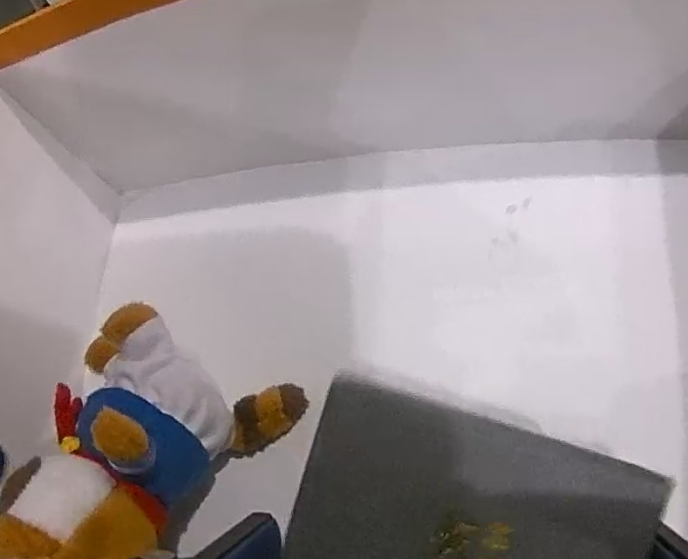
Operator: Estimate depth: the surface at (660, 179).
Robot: It's about 0.208 metres away.
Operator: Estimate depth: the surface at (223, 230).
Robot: It's about 0.260 metres away.
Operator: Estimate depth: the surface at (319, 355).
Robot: It's about 0.226 metres away.
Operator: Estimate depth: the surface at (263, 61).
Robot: It's about 0.208 metres away.
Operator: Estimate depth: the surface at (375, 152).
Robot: It's about 0.248 metres away.
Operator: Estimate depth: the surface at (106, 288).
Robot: It's about 0.276 metres away.
